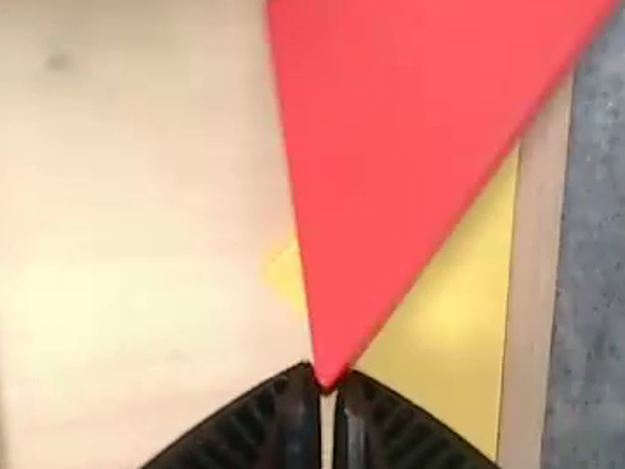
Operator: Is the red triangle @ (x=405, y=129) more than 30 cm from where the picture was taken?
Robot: No
